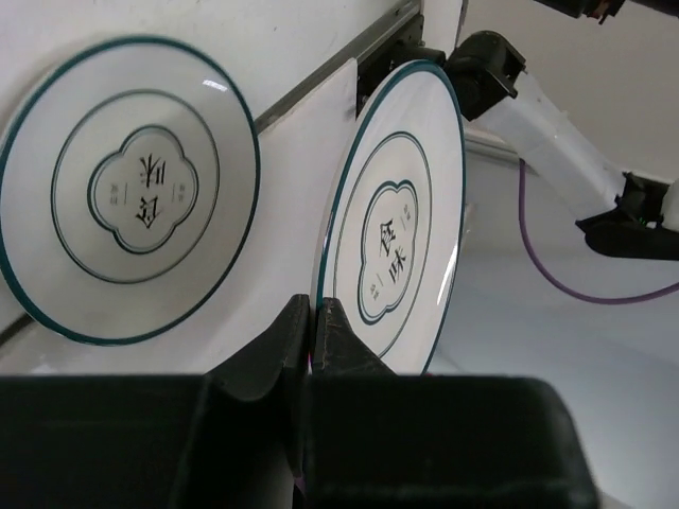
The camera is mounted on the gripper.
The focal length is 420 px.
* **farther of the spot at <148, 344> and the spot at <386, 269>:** the spot at <148, 344>
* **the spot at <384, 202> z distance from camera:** 188 millimetres
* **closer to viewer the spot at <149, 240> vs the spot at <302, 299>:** the spot at <302, 299>
